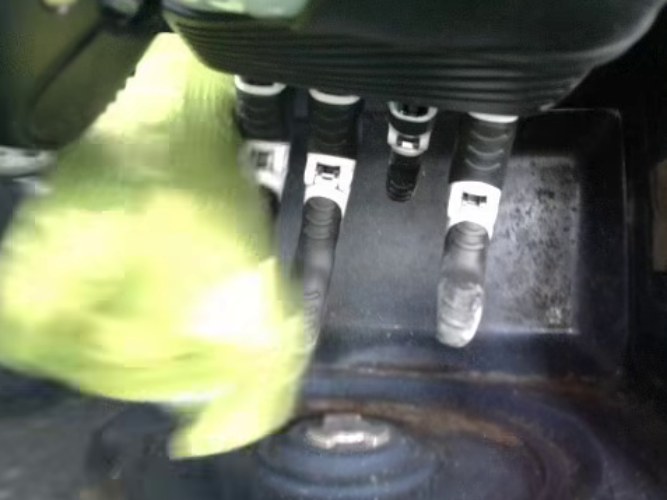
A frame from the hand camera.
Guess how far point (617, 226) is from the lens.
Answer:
I'd say 31.2 cm.
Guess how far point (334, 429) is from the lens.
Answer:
I'd say 23.2 cm.
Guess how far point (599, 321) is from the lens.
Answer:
I'd say 32.6 cm.
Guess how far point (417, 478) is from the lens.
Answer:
I'd say 19.7 cm.
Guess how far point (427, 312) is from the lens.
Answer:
I'd say 38.9 cm.
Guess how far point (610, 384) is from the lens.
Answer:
I'd say 28.7 cm.
